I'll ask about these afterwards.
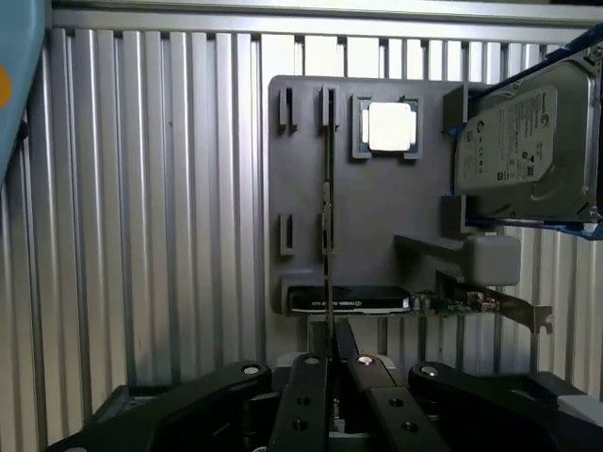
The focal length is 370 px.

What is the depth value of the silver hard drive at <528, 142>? Roughly 25.0 centimeters.
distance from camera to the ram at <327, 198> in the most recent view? I'd say 33.2 centimeters.
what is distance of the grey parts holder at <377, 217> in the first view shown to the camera That's 34.6 centimeters.
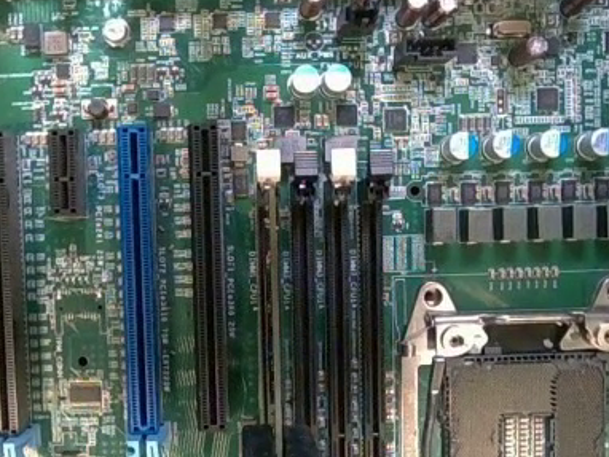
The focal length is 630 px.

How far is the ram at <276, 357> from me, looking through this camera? The camera is 18.5 centimeters from the ram at <276, 357>.
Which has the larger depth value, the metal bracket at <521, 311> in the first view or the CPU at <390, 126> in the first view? the CPU
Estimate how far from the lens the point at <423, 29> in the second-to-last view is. 34.8 centimeters or so.
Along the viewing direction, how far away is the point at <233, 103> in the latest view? 19.2 centimeters from the camera.
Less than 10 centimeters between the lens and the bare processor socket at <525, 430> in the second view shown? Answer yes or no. No
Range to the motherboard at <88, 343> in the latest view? That's 18.6 centimeters.
